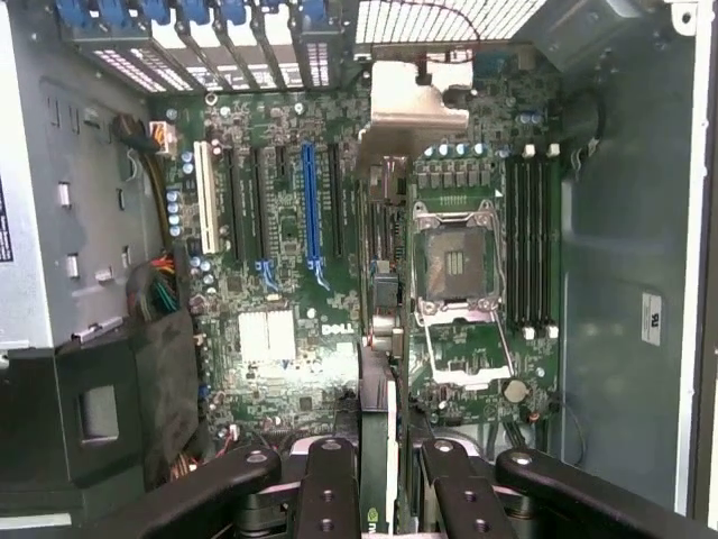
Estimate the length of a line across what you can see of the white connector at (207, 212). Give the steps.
True size ≈ 8.5 cm
Opposite edges: (202, 142), (211, 252)
Size in the image = √((211 - 202)² + (252 - 142)²) = 110 px
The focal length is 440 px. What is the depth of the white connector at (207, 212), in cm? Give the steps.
Distance = focal length × true size / size in the image = 440 × 8.5 / 110 = 34.0 cm
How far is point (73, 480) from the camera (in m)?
0.225
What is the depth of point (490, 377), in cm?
33.1
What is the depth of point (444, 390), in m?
0.369
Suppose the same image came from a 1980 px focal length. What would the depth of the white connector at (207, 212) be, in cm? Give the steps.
Distance = focal length × true size / size in the image = 1980 × 8.5 / 110 = 153.0 cm
